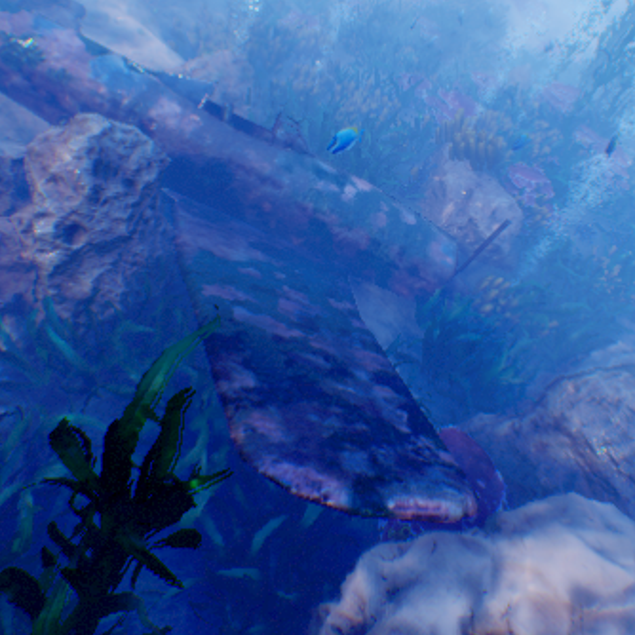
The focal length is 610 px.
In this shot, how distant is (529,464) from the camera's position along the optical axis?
7.73m

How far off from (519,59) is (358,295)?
16556 mm

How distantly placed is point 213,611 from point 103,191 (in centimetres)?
423

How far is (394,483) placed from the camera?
4441 mm

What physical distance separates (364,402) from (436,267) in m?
4.80

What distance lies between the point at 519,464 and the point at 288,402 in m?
3.95

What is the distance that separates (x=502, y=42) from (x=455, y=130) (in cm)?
1396

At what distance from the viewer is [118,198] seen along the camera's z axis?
692 centimetres

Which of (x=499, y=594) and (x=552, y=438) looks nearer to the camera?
(x=499, y=594)

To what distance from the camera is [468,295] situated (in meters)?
10.2

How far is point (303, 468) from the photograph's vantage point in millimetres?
4351

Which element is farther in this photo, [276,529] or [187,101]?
[187,101]

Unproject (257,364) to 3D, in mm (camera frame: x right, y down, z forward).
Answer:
(-504, 368, 5681)

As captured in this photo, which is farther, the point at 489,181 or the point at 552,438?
the point at 489,181

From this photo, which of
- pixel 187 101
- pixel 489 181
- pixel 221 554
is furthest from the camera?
pixel 489 181

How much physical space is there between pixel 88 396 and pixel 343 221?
4399mm

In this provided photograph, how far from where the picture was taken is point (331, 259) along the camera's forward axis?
975 centimetres

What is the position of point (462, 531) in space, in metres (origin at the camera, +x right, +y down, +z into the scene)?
(1.43, 1.99, 6.17)

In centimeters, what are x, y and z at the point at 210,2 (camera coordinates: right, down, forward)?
(-300, -881, 1616)

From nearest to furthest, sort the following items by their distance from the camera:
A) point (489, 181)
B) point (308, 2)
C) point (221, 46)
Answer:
1. point (489, 181)
2. point (221, 46)
3. point (308, 2)

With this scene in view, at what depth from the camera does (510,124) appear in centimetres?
1430

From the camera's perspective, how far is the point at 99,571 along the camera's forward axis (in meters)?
2.86

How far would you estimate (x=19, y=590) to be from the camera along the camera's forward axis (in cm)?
285
